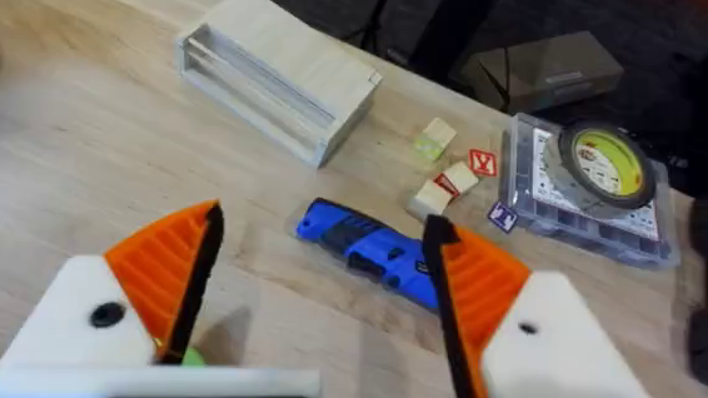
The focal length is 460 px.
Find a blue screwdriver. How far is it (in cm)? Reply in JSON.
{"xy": [370, 252], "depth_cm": 40.5}
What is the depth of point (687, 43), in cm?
229.7
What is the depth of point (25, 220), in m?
0.389
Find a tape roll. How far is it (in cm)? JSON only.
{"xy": [589, 179], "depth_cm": 46.8}
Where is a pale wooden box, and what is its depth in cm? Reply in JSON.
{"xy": [277, 70], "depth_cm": 45.3}
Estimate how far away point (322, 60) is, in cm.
47.2
